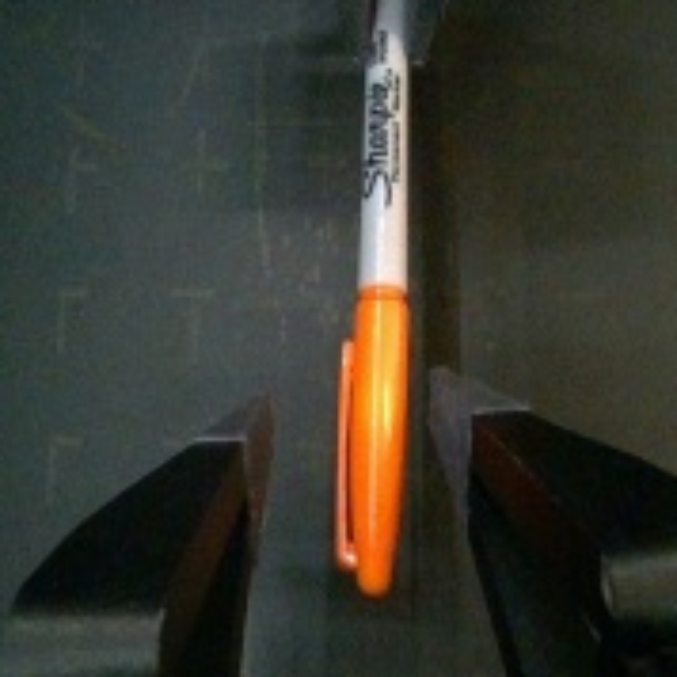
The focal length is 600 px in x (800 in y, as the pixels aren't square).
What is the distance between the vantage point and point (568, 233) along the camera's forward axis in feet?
0.672

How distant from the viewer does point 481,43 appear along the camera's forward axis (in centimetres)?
21.7

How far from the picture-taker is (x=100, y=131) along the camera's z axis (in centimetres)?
22.6

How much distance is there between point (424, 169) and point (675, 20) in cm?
10.1

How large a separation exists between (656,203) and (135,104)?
0.631 ft

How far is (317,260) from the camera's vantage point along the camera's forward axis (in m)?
0.212

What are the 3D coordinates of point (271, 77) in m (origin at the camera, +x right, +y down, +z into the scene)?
(-0.025, -0.074, 0.223)

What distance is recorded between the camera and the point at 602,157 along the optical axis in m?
0.207

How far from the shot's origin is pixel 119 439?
209mm

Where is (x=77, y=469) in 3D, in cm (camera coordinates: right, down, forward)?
(-9.1, 3.4, 20.8)

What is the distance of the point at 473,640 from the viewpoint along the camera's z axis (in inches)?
7.55

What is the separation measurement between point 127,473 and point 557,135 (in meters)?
0.175

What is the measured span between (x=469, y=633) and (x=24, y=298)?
180mm

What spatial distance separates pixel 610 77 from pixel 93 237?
19.4cm

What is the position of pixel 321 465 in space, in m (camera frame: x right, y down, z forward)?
(-0.006, 0.032, 0.202)

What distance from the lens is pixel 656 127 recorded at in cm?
20.7

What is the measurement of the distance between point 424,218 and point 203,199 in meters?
0.081

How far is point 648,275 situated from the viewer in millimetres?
201
